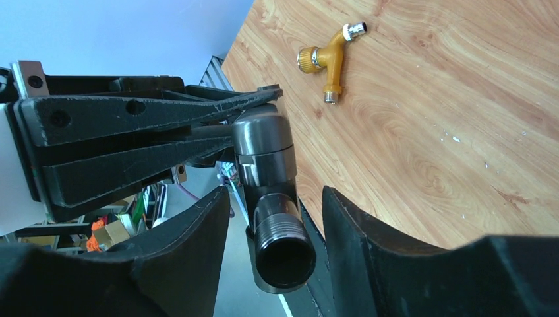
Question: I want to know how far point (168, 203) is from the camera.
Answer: Looks like 83.1 cm.

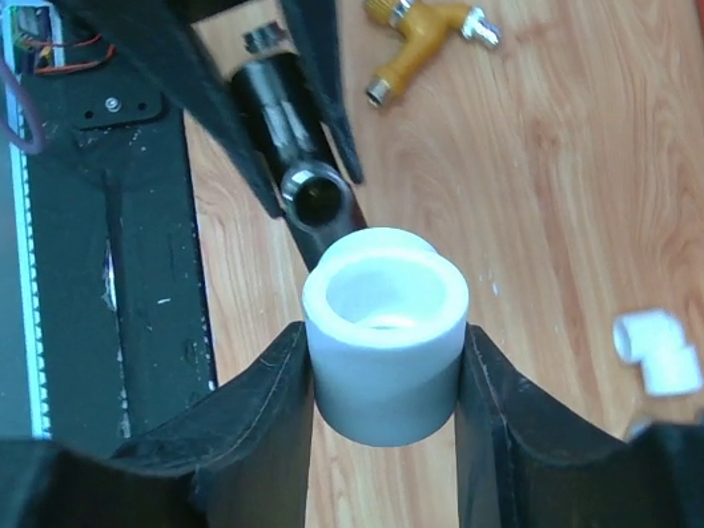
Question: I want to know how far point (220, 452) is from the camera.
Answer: Looks like 7.2 cm.

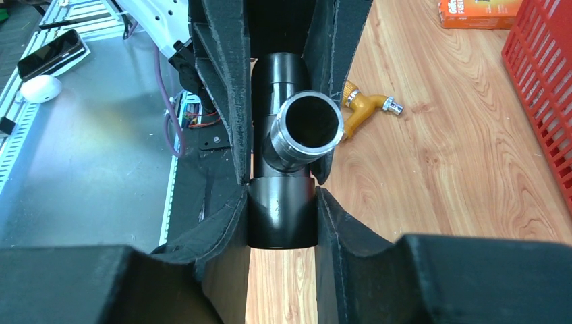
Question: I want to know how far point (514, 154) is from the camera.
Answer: Looks like 39.3 cm.

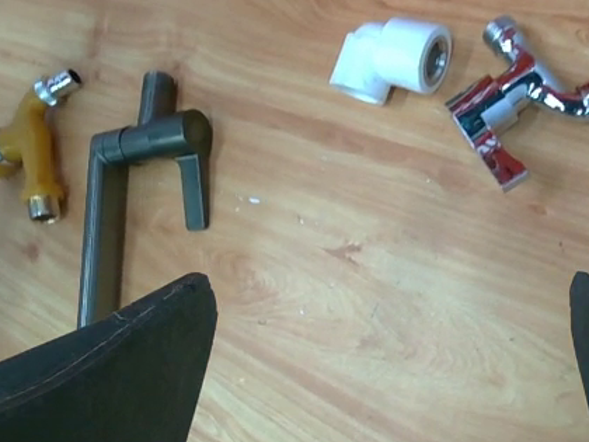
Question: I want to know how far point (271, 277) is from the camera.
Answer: Looks like 37.3 cm.

